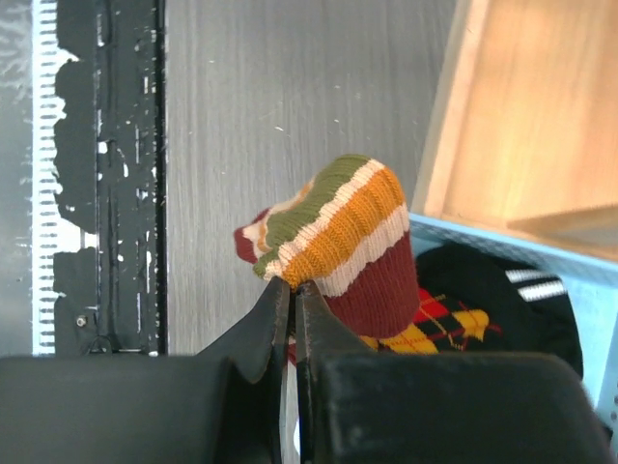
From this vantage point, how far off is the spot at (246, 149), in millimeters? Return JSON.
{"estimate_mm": 420}
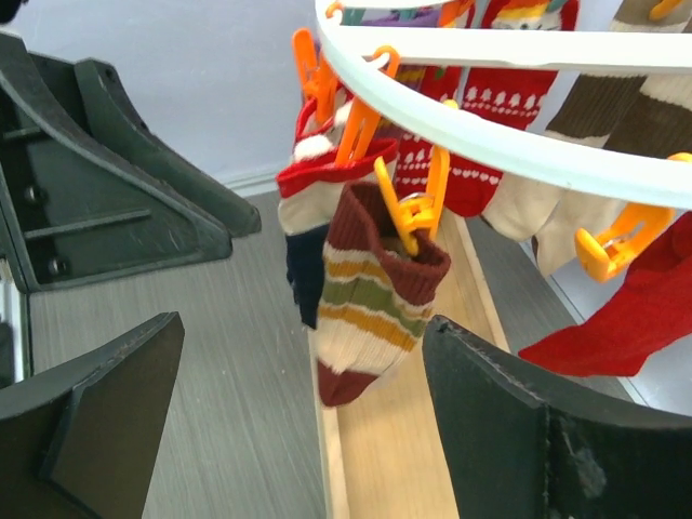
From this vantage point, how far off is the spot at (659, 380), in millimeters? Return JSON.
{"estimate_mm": 616}
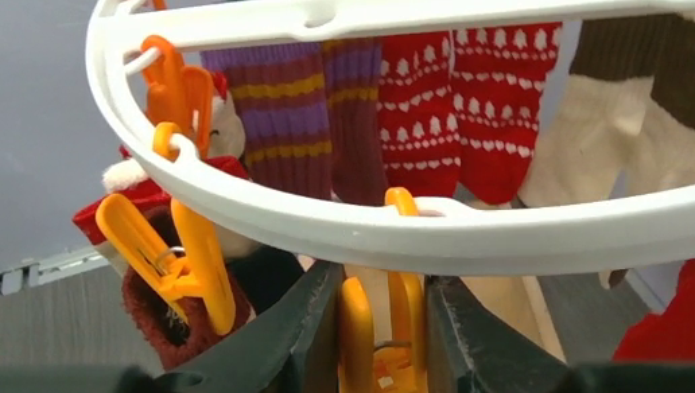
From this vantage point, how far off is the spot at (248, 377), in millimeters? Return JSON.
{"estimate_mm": 76}
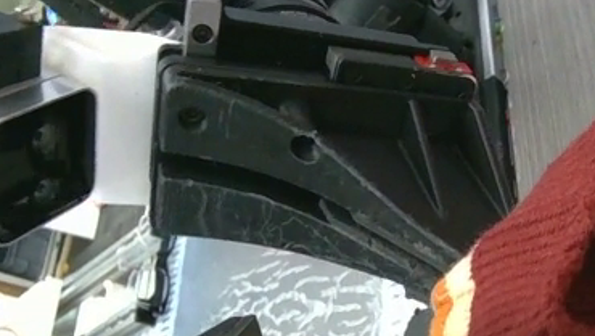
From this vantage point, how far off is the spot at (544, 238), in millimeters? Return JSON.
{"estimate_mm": 125}
